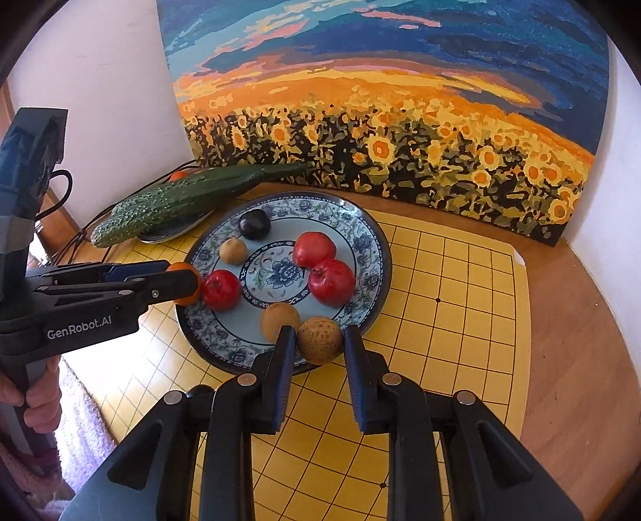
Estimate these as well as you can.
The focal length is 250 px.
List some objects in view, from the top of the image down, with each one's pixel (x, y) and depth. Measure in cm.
green cucumber: [206, 190]; 21.9 cm
dark purple fruit: [255, 224]; 20.6 cm
red tomato: [310, 249]; 17.2 cm
round tan fruit: [233, 251]; 19.2 cm
red tomato: [331, 281]; 15.2 cm
red tomato: [221, 290]; 16.3 cm
round tan fruit: [277, 315]; 14.8 cm
yellow go board: [454, 316]; 15.8 cm
round tan fruit: [320, 339]; 11.2 cm
blue floral plate: [230, 341]; 16.1 cm

